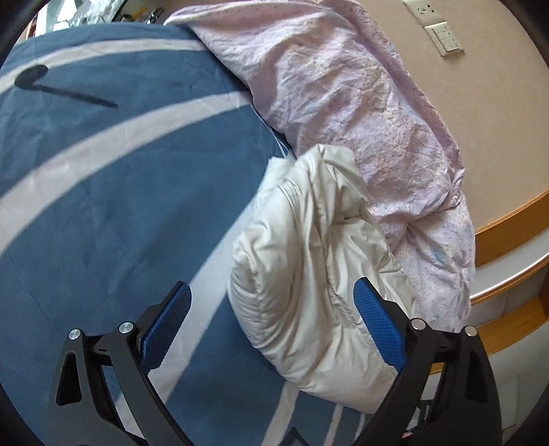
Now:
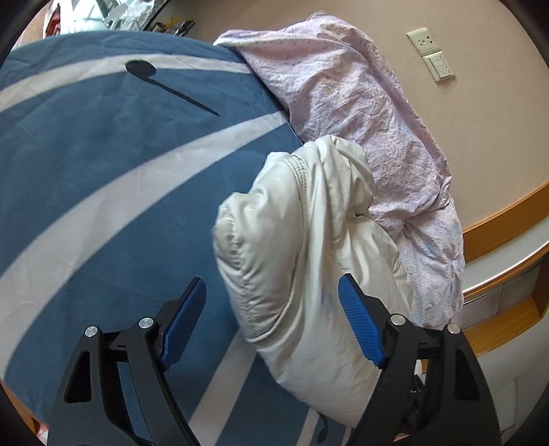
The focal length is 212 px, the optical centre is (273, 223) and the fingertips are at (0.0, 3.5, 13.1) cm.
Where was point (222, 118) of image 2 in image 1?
[122, 109]
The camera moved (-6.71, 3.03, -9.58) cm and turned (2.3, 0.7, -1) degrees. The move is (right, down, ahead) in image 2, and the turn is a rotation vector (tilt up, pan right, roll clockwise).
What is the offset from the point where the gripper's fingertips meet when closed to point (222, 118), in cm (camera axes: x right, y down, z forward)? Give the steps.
Same point in image 1: (122, 109)
Lens distortion: too large to triangulate
Depth ≈ 22.1 cm
Right of the camera ≈ -6.0 cm
Down from the camera ≈ -12.3 cm
From the fingertips = (right, down, depth) - fingertips = (-6.0, -12.3, 22.1) - (0.0, 3.5, 13.1) = (-6.0, -15.8, 9.0) cm
Would the fingertips close on that exact spot? no
